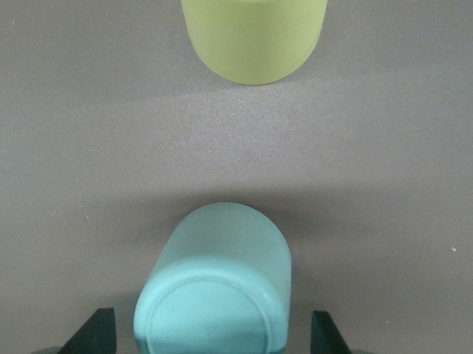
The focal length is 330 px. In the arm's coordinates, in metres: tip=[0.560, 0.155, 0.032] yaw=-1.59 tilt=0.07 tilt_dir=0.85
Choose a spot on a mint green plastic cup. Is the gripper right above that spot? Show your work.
Mint green plastic cup: at (211, 320)
Where the gripper would land: (216, 319)
Offset right in the image: about 0.005 m
Offset up in the image: about 0.020 m
Image right, in the arm's axes = (cos(yaw), sin(yaw)) = (cos(-1.59), sin(-1.59)) = (-0.019, -1.000)
Image up, in the arm's axes = (-sin(yaw), cos(yaw)) = (1.000, -0.019)
Move = offset right * image right + offset up * image up = 0.005 * (-0.019, -1.000) + 0.020 * (1.000, -0.019) = (0.020, -0.005) m
Goal = tip + move = (0.560, 0.155) + (0.020, -0.005) = (0.580, 0.150) m
Length of the move = sqrt(0.020^2 + (-0.005)^2) = 0.021 m
Lined up (within 0.02 m)? 0.021 >= 0.02, so no
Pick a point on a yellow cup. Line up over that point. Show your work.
Yellow cup: at (252, 37)
Where the gripper would land: (216, 319)
Offset right in the image: about 0.020 m
Offset up in the image: about 0.125 m
Image right, in the arm's axes = (cos(yaw), sin(yaw)) = (cos(-1.59), sin(-1.59)) = (-0.019, -1.000)
Image up, in the arm's axes = (-sin(yaw), cos(yaw)) = (1.000, -0.019)
Move = offset right * image right + offset up * image up = 0.020 * (-0.019, -1.000) + 0.125 * (1.000, -0.019) = (0.125, -0.022) m
Goal = tip + move = (0.560, 0.155) + (0.125, -0.022) = (0.685, 0.133) m
Length of the move = sqrt(0.125^2 + (-0.022)^2) = 0.127 m
Lined up before moving (within 0.02 m)? 0.127 >= 0.02, so no
